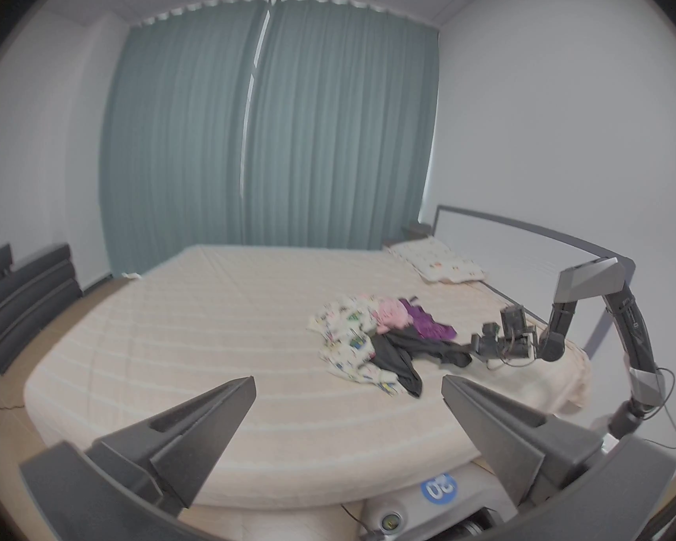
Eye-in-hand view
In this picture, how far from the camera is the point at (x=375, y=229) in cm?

199 centimeters

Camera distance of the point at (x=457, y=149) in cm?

138 centimeters

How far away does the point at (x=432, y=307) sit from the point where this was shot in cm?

84 centimeters

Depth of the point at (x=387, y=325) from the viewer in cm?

59 centimeters

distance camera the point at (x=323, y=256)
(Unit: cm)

141 centimeters

